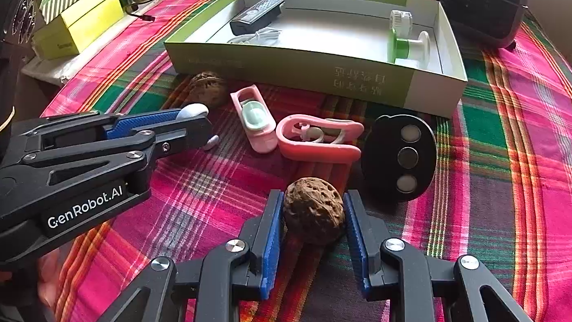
Which way, up or down in the image, would the wrinkled walnut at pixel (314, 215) have to slide to end up at the pink clip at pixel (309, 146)?
Up

At a 1.6 inches opening, is the wrinkled walnut narrow enough for the gripper fingers? (Y/N)
Y

